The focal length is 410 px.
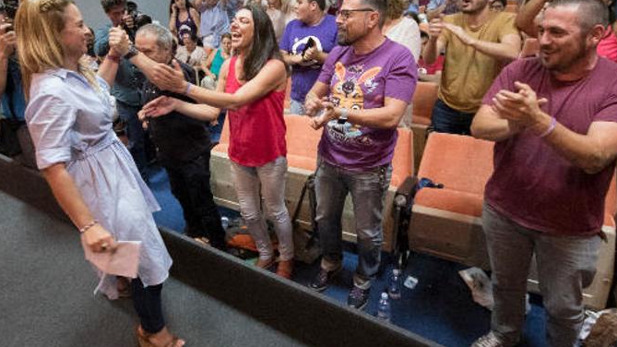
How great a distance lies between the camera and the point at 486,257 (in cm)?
225

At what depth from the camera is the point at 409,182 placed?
7.25 feet

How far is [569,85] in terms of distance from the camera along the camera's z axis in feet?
4.49

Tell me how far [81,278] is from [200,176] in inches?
33.4

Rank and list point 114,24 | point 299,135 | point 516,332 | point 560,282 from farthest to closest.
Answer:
point 114,24 > point 299,135 > point 516,332 > point 560,282

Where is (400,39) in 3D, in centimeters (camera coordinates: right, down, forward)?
(61, -89, 265)

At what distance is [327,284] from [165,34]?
5.41ft

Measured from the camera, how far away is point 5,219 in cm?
301

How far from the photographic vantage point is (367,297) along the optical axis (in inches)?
89.3

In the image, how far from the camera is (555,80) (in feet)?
4.61

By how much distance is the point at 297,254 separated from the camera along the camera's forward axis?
2.66 meters

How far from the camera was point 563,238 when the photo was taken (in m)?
1.48

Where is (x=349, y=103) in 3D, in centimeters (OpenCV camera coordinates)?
(19, -33, 191)

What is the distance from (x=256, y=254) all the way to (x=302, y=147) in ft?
2.67

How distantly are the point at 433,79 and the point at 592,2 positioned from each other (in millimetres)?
2580

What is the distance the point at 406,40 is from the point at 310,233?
4.71 ft

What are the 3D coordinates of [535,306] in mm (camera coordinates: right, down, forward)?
(1244, 728, 2203)

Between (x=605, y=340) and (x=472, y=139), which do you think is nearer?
(x=605, y=340)

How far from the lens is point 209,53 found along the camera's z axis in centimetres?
565

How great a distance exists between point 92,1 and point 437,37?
759cm

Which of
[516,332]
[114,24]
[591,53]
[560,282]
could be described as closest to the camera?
[591,53]

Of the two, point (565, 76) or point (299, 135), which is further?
point (299, 135)

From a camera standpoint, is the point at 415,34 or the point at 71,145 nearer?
the point at 71,145
